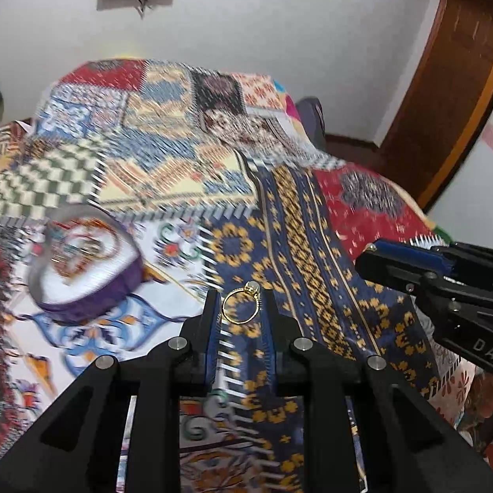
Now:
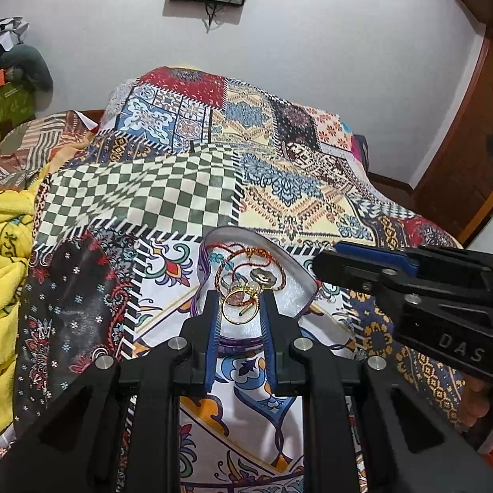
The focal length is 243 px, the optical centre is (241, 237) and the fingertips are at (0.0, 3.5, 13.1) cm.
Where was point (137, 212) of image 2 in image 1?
[16, 206]
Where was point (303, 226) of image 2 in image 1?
[159, 190]
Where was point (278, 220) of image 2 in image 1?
[133, 189]
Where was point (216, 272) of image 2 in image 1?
[53, 247]
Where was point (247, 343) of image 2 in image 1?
[66, 307]
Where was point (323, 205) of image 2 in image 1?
[191, 164]
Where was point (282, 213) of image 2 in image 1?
[138, 180]
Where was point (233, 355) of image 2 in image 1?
[70, 323]
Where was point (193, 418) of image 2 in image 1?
[37, 377]
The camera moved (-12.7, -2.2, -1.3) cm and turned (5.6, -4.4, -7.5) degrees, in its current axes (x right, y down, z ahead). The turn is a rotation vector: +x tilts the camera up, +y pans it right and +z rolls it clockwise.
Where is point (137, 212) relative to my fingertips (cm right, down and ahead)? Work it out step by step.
Same point in image 1: (16, 206)
Lens distortion: too large to triangulate
Depth ~ 20.4 cm
Right of the camera ~ -9.4 cm
Down from the camera ~ -2.2 cm
From the fingertips = (right, down, depth) - fingertips = (-9.4, -2.2, 20.4) - (0.0, 3.5, 13.1) = (-9.4, -5.7, 7.3) cm
Would closing now pinch that exact spot? no
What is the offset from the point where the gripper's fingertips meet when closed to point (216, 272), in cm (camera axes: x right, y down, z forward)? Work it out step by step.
Same point in image 1: (53, 247)
Lens distortion: too large to triangulate
Depth ~ 18.0 cm
Right of the camera = (x - centre x) * depth / focal length = (216 - 241) * 18.0 / 243 = -1.9 cm
Down from the camera = (y - centre y) * depth / focal length = (272 - 237) * 18.0 / 243 = 2.6 cm
From the fingertips = (right, down, depth) - fingertips = (-1.9, 2.6, 18.0) - (0.0, 3.5, 13.1) = (-1.9, -0.9, 4.9) cm
Would closing now pinch that exact spot? no
